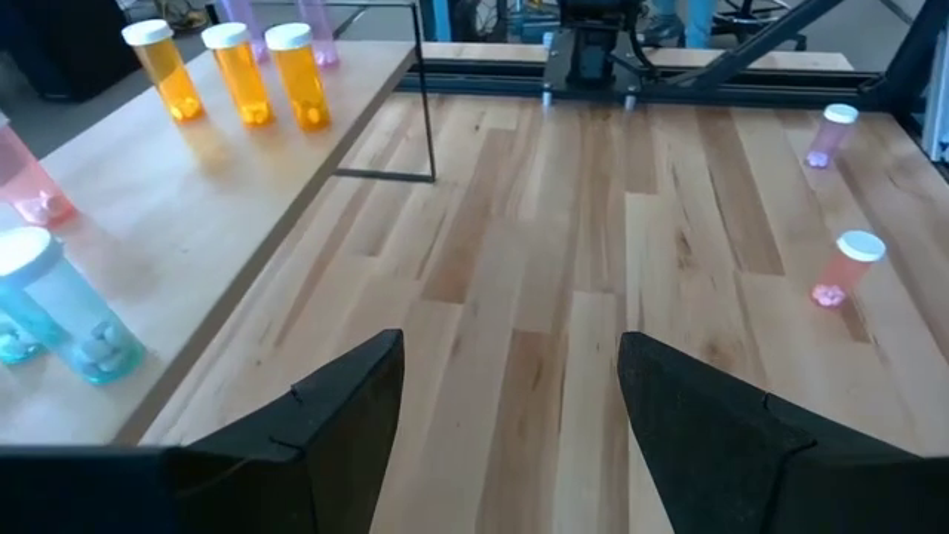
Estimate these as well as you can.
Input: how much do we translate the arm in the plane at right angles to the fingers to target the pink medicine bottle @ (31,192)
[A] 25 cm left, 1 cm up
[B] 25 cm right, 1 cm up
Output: A
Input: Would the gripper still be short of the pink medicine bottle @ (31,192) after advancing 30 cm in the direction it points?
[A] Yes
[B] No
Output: B
